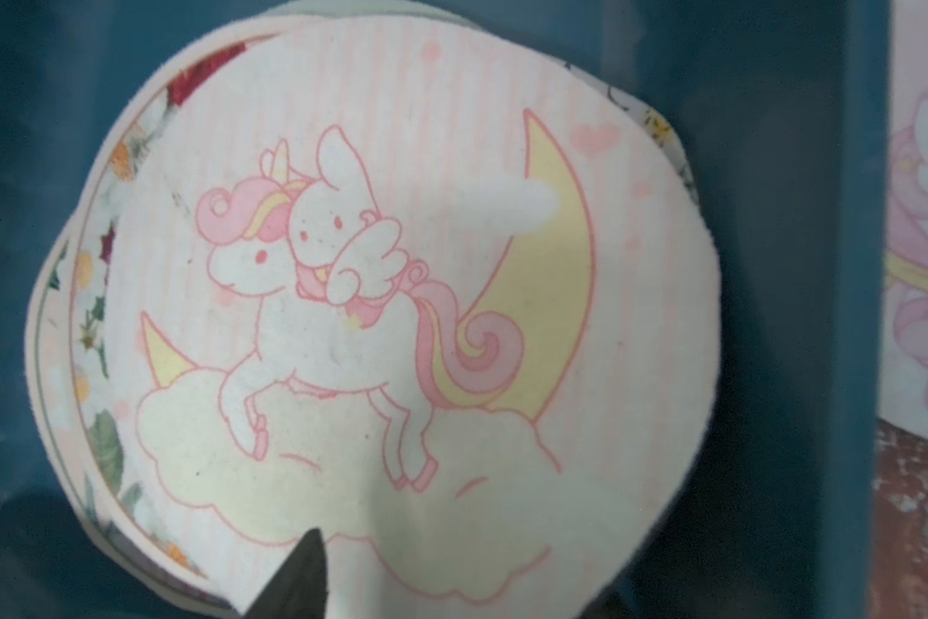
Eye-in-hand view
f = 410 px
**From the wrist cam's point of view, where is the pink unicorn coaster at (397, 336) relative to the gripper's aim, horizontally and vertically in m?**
left: 0.012 m, up: 0.029 m

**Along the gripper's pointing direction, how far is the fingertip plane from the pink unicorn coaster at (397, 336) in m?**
0.043 m

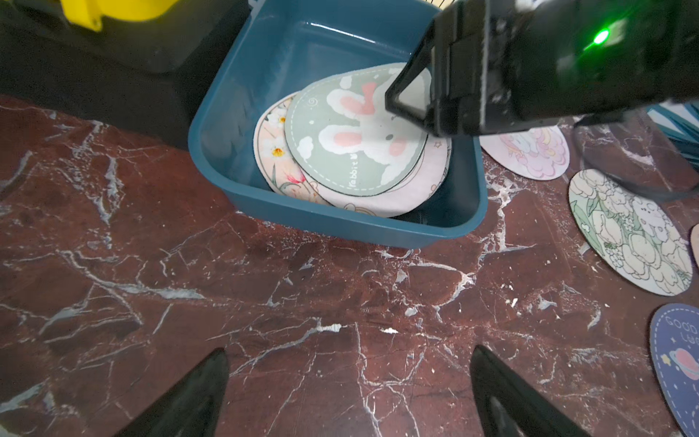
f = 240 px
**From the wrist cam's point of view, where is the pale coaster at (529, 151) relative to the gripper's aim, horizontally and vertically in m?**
right: 0.274 m, up: 0.005 m

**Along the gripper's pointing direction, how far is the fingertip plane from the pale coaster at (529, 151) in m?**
0.309 m

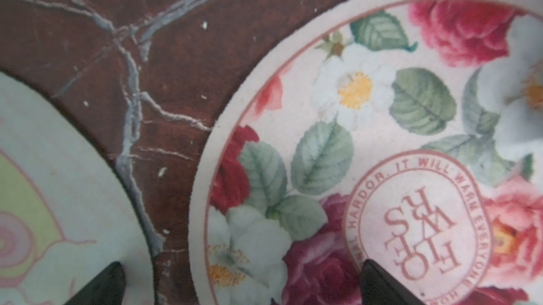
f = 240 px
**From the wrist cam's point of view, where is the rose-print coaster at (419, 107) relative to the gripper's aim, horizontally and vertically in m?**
right: 0.065 m, up: 0.057 m

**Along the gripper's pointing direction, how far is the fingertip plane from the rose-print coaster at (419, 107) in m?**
0.020 m

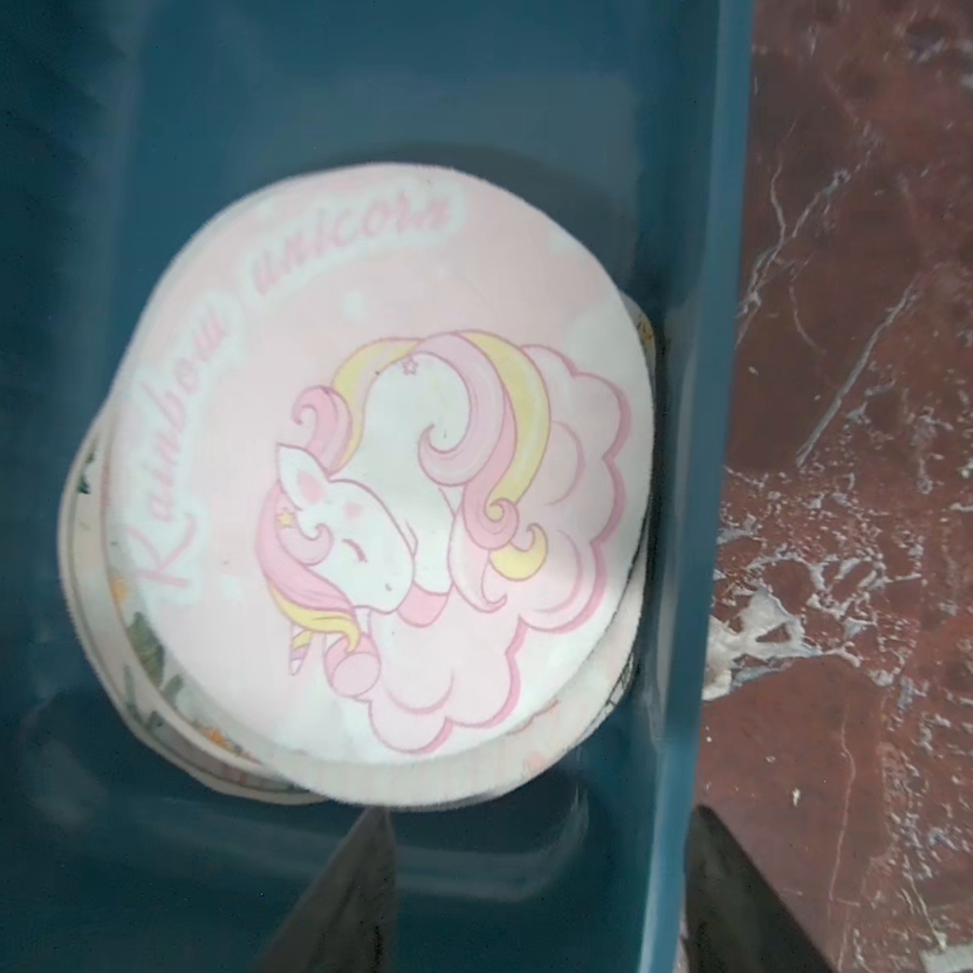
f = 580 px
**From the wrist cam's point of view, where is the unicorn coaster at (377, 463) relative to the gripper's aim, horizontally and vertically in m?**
left: 0.051 m, up: 0.017 m

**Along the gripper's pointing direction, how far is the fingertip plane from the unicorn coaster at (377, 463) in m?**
0.107 m

